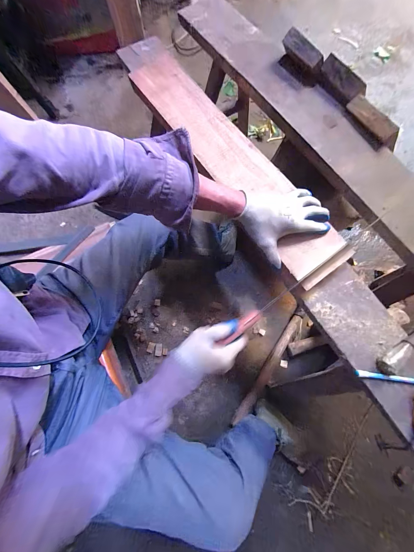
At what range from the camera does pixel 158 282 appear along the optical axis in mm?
925

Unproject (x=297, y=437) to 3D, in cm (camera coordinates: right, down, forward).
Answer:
(28.4, 50.8, 69.1)

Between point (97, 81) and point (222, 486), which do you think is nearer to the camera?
point (222, 486)

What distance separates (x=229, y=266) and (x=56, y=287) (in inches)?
24.96

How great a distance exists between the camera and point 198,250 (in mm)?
706

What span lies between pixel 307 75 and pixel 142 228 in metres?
0.59

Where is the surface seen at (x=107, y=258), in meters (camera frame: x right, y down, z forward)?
(-0.235, -0.042, 0.518)

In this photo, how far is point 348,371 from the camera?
751mm

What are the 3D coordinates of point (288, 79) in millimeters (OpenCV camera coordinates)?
(216, -520, 581)

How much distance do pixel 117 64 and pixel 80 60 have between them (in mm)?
200

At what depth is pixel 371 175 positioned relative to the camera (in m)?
0.51

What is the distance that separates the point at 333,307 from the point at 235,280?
0.51m

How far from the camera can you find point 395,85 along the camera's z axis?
50.39 inches

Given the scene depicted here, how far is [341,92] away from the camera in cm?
56.0

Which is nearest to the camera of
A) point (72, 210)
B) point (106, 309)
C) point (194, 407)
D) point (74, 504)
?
point (74, 504)

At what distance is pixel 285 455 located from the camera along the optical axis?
755 mm

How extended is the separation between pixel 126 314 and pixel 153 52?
0.83 meters

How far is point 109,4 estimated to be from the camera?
1.05 metres

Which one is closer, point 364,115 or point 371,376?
point 371,376

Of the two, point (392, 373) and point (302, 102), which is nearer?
point (392, 373)

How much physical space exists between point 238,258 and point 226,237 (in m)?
0.12

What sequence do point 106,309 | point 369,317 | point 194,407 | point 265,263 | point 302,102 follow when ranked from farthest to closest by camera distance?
point 265,263 → point 194,407 → point 302,102 → point 106,309 → point 369,317

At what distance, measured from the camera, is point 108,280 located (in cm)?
51.8
